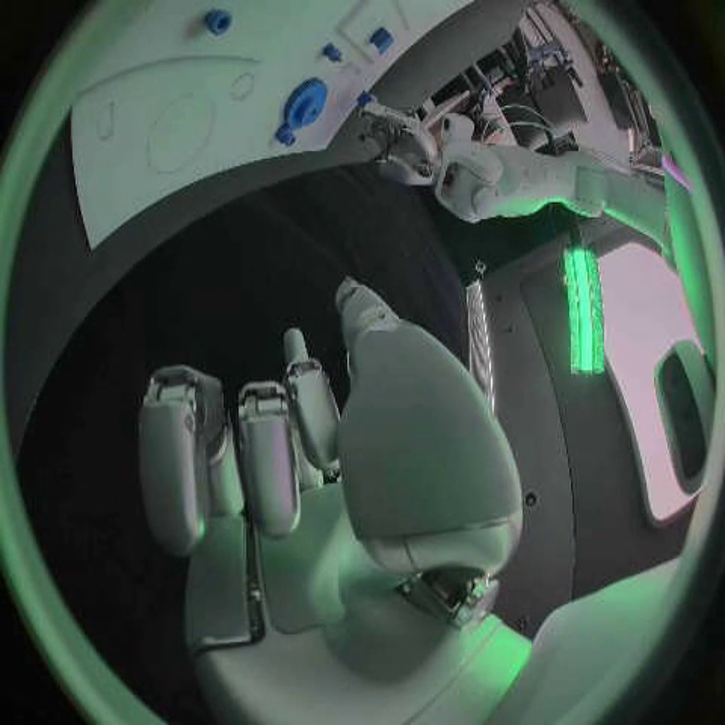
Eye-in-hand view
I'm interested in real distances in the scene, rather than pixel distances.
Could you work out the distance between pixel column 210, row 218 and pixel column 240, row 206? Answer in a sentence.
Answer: Measured in 3D, the distance from pixel column 210, row 218 to pixel column 240, row 206 is 53mm.
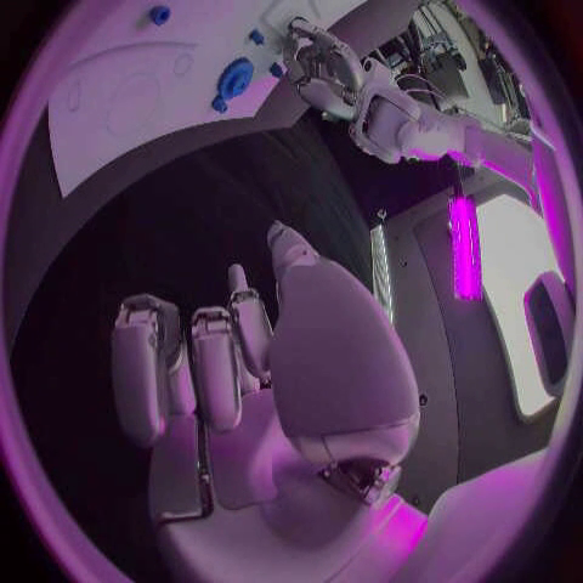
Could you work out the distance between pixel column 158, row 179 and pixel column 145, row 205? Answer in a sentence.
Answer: Measured in 3D, the distance from pixel column 158, row 179 to pixel column 145, row 205 is 47mm.
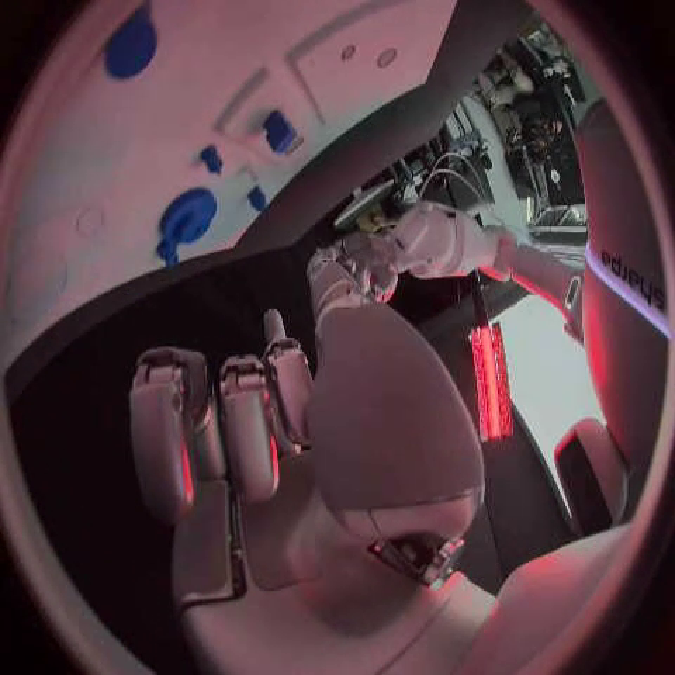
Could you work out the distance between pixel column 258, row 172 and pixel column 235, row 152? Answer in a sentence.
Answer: Measured in 3D, the distance from pixel column 258, row 172 to pixel column 235, row 152 is 53mm.
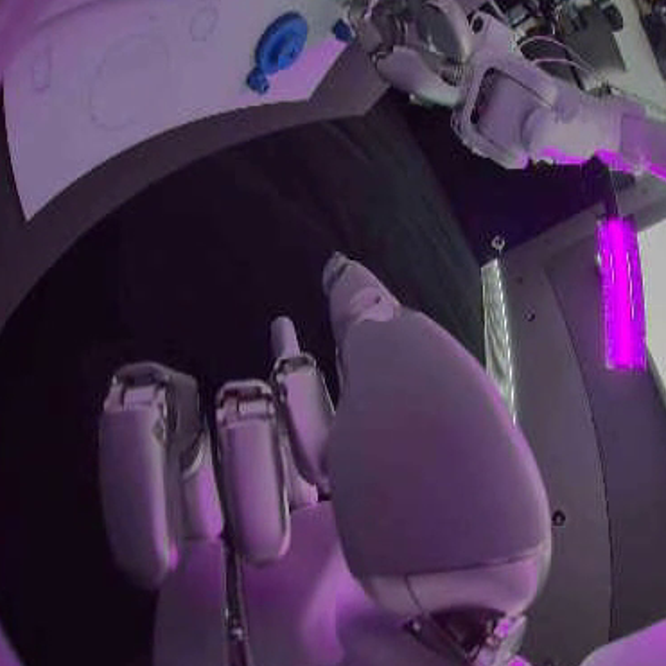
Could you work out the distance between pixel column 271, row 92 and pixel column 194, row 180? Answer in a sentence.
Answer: Measured in 3D, the distance from pixel column 271, row 92 to pixel column 194, row 180 is 130mm.
